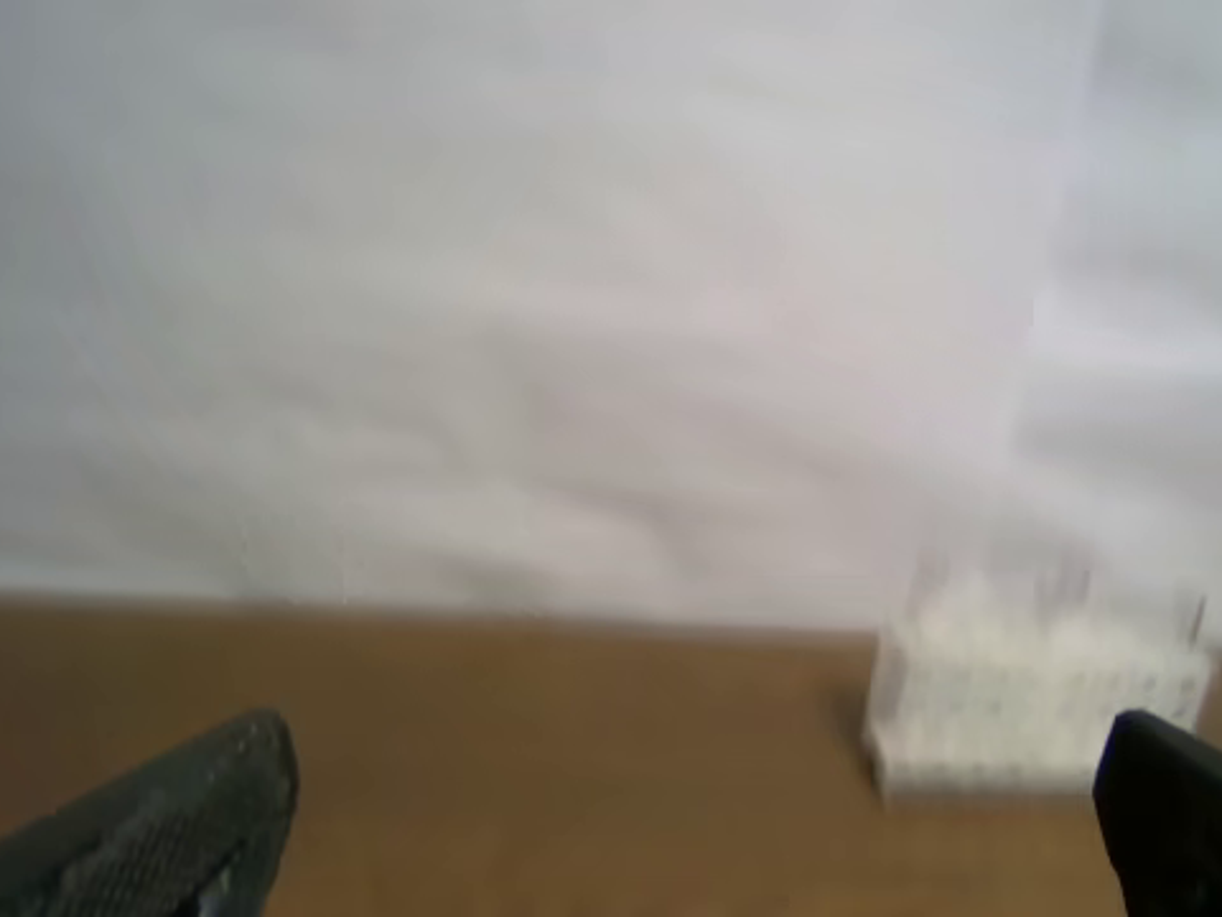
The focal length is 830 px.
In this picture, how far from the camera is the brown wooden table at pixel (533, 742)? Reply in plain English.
I'd estimate 0.496 meters.
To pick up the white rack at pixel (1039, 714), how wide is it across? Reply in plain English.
Roughly 0.192 meters.
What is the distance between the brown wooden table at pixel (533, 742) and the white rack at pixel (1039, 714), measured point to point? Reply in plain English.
Roughly 0.295 meters in a straight line.
